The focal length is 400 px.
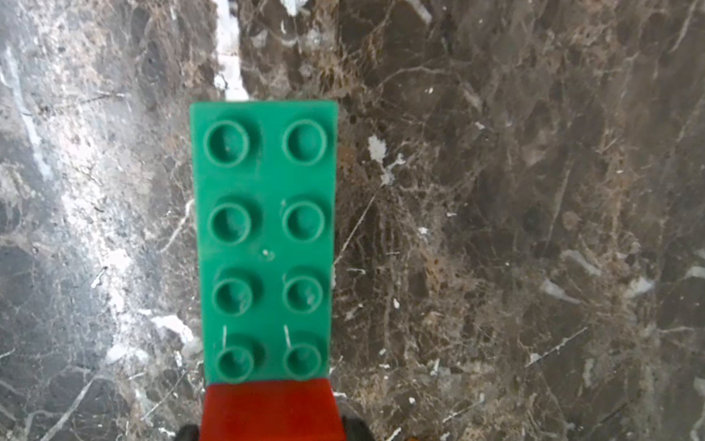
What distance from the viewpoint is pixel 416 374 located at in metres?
0.21

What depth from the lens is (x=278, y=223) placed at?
0.284 ft

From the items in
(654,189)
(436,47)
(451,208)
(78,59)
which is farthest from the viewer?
(654,189)

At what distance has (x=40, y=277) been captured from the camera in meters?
0.15

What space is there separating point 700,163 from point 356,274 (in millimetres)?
162

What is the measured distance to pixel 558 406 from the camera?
234 millimetres

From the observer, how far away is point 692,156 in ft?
0.70

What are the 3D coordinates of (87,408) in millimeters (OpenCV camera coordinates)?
(-123, 82, 166)

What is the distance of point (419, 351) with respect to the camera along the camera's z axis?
0.669ft

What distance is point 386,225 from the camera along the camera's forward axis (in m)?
0.18

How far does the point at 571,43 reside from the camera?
7.21 inches

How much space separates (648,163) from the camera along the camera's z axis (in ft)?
0.68

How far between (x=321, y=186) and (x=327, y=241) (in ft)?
0.04

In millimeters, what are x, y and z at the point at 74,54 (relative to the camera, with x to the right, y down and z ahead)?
(-103, -58, 131)

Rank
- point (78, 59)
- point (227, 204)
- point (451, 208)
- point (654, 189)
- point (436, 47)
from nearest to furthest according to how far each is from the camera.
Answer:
point (227, 204) < point (78, 59) < point (436, 47) < point (451, 208) < point (654, 189)

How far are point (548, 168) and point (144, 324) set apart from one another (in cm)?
18.9

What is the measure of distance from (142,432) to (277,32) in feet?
0.59

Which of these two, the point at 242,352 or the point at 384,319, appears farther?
the point at 384,319

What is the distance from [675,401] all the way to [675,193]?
11.1 cm

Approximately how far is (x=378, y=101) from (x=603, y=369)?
0.18 metres

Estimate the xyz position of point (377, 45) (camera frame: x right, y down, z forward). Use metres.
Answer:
(0.008, -0.064, 0.161)

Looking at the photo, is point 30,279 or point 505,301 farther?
point 505,301
